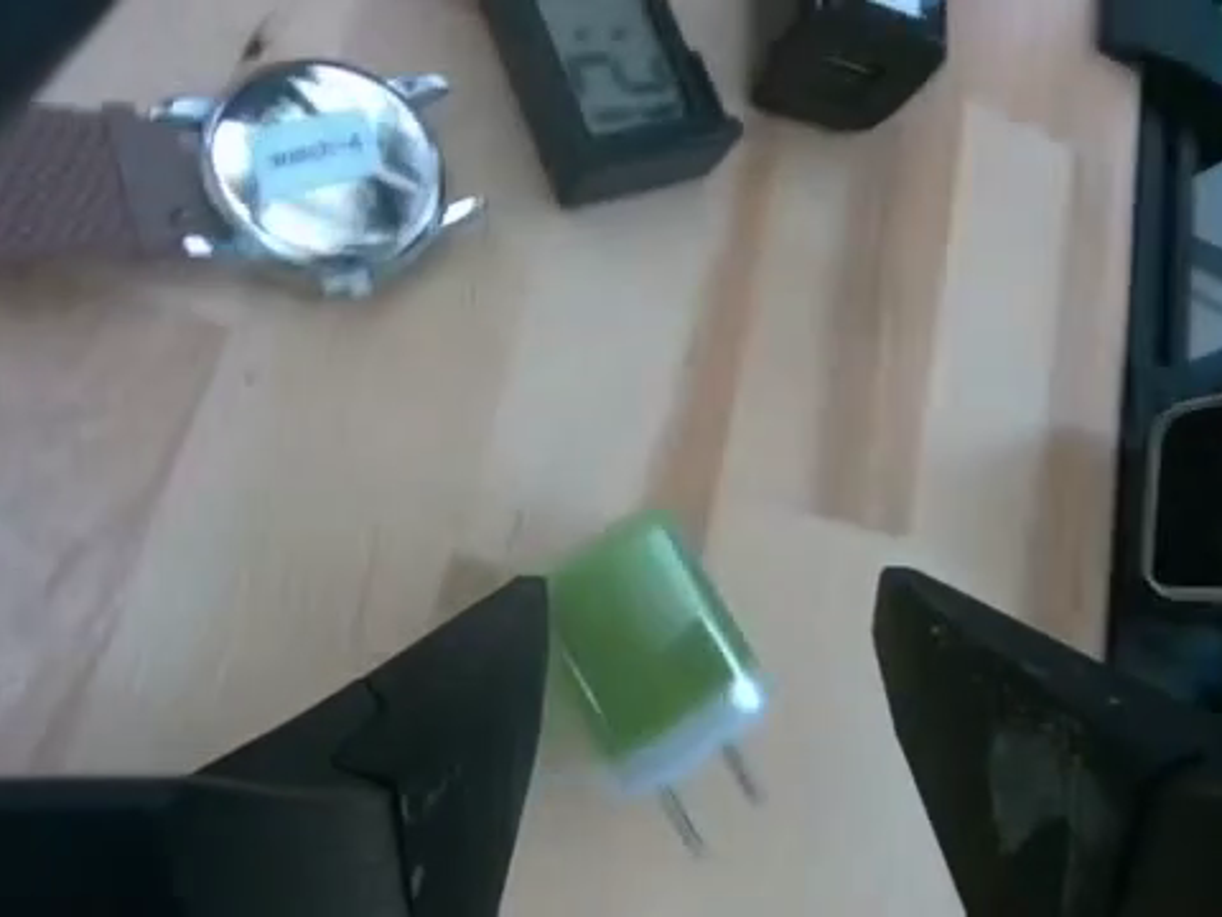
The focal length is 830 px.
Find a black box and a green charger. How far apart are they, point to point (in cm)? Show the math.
Black box: pixel (846, 59), depth ≈ 15.5 cm
Green charger: pixel (647, 648), depth ≈ 11.2 cm
Gap in the image plane ≈ 10.8 cm
Depth gap = 15.5 − 11.2 = 4.3 cm
Distance = √(gap in the image plane² + depth gap²) = √(10.8² + 4.3²) = 11.6 cm
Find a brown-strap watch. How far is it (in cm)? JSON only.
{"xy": [314, 164], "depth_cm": 13.0}
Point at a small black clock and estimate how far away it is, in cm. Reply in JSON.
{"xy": [619, 80], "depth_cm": 15.0}
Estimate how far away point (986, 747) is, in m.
0.080
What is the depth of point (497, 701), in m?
0.080
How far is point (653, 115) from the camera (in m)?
0.150
